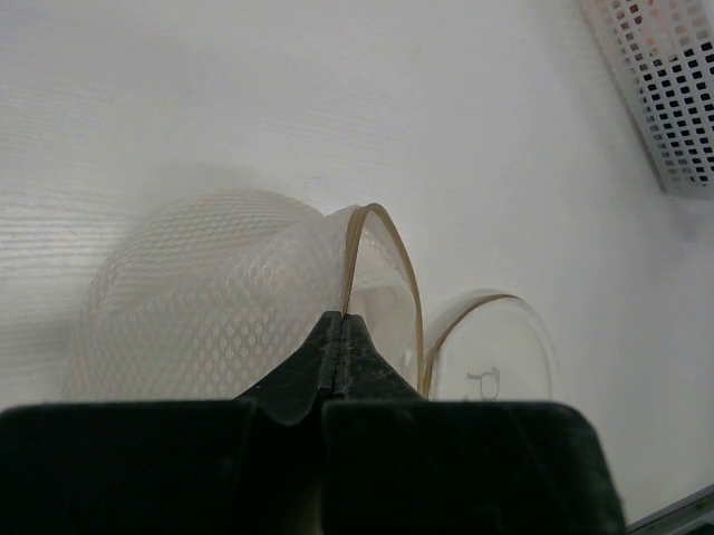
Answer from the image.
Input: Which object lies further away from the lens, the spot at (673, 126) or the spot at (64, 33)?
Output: spot at (673, 126)
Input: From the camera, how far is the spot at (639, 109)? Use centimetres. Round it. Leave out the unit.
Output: 43
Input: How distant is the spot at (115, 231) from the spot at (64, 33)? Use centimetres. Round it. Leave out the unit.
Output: 10
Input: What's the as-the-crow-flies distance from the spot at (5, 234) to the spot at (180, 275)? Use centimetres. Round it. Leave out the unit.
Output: 8
